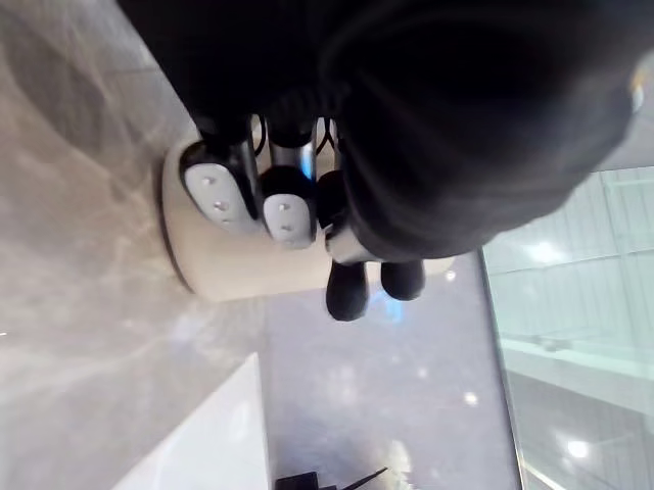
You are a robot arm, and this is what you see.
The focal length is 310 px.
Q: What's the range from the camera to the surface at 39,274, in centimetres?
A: 6.7 cm.
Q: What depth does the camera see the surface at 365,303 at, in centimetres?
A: 12.6 cm.
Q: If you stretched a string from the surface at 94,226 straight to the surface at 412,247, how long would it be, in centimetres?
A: 8.9 cm.
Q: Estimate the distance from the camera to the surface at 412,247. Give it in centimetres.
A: 7.5 cm.
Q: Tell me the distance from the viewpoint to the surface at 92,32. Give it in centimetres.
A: 9.5 cm.
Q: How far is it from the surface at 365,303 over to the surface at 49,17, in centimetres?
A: 12.8 cm.
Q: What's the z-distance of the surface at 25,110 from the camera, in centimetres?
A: 6.6 cm.
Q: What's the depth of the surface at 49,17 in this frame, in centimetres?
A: 7.6 cm.
